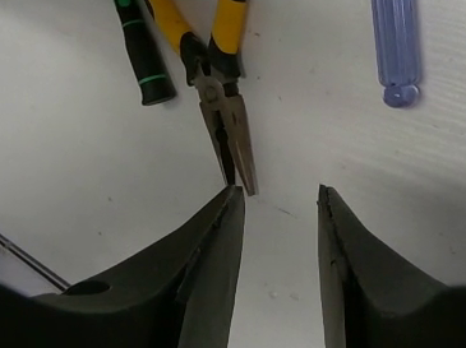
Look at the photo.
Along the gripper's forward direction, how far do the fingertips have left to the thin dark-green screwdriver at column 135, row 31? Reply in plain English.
Along where the gripper points, the separation between its tips and the thin dark-green screwdriver at column 135, row 31 is 0.150 m.
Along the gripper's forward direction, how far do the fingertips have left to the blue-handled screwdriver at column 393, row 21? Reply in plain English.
Along where the gripper points, the separation between its tips and the blue-handled screwdriver at column 393, row 21 is 0.090 m.
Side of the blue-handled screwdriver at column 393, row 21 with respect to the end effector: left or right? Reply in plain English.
To bring the tool in line with the blue-handled screwdriver at column 393, row 21, nudge it right.
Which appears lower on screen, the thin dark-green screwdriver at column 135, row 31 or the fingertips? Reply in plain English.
In the photo, the fingertips appear lower than the thin dark-green screwdriver at column 135, row 31.
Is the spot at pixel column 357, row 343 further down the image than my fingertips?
Yes.
